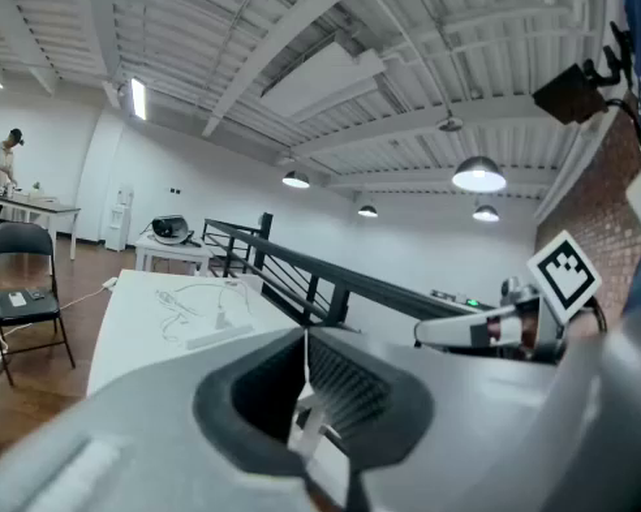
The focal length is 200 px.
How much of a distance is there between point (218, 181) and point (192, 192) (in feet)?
1.919

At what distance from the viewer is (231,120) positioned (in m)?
2.846

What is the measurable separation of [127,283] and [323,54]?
80.43 inches

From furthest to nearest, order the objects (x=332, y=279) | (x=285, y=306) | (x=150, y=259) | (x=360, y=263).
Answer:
(x=360, y=263)
(x=285, y=306)
(x=150, y=259)
(x=332, y=279)

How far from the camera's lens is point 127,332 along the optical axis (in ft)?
1.079

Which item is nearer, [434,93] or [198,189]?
[434,93]

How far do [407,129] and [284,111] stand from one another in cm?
160.5

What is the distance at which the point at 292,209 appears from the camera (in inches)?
186.61

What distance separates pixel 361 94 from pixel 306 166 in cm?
323.8

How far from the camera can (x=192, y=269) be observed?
2005 mm

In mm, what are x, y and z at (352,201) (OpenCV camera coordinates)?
(1021, -1698, 5975)

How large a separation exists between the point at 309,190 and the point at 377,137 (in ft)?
8.995

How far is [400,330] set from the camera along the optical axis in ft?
13.431

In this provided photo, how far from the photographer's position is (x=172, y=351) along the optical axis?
1.167 ft

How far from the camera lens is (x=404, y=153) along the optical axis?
3.170 m

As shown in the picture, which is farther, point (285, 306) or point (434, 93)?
point (285, 306)

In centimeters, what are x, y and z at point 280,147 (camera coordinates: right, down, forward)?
(-83.5, -236.1, 381.3)

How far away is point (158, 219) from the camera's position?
1.292 m

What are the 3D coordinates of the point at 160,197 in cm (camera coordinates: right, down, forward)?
(-304.2, -106.7, 291.5)

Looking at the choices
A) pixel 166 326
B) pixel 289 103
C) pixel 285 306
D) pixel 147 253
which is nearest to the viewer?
pixel 166 326

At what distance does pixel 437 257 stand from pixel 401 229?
1.125m

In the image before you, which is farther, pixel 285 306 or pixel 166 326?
pixel 285 306

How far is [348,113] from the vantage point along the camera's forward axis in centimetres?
236.9
